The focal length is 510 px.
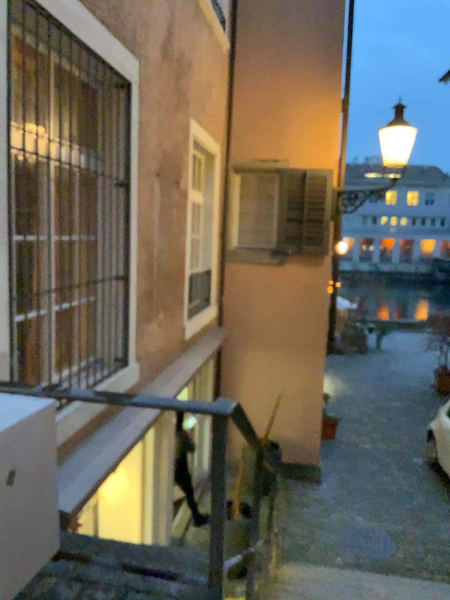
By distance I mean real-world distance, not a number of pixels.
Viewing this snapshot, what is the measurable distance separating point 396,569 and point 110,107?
411 cm

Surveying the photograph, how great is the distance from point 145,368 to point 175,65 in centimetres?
279

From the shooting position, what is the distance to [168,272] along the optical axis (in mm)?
4957

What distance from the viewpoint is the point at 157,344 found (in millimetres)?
4734

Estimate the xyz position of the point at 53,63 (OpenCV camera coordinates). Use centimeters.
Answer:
(-89, -120, 264)

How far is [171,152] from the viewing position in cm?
483

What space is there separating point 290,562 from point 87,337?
2.55 m

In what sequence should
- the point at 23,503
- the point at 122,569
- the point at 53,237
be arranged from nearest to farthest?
1. the point at 23,503
2. the point at 122,569
3. the point at 53,237

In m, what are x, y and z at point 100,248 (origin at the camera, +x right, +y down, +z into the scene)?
(-0.83, -0.30, 3.41)

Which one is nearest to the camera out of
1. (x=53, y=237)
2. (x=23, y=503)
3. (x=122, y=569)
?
(x=23, y=503)

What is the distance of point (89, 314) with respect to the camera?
3.27m

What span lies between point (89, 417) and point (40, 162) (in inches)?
66.8

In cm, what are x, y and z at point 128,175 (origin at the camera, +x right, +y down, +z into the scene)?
(-72, -89, 381)

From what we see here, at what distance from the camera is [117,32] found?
339cm

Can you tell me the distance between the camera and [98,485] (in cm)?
281

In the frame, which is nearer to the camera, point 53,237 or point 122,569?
point 122,569

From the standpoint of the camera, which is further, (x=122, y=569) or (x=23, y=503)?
(x=122, y=569)

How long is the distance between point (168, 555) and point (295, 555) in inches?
103

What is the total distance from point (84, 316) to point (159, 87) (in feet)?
7.40

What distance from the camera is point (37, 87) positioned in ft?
8.21

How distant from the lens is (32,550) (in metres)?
1.18

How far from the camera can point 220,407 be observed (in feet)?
3.86
